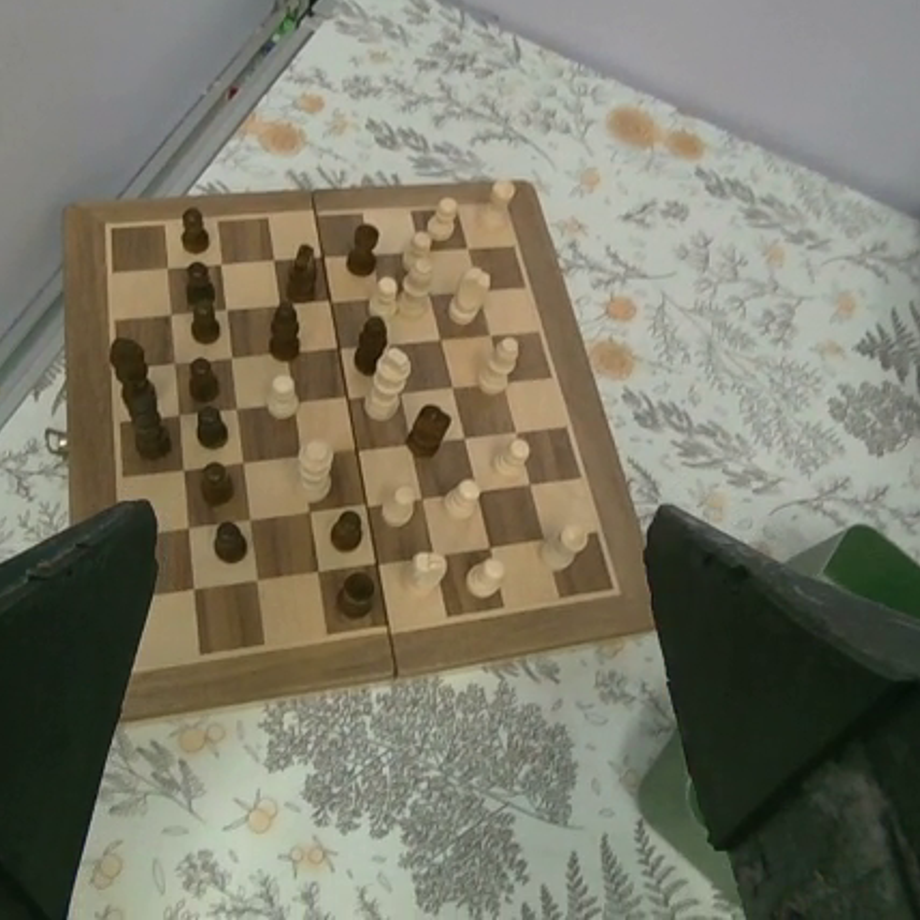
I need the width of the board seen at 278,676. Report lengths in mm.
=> 285 millimeters
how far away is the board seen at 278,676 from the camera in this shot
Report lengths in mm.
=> 385 millimeters
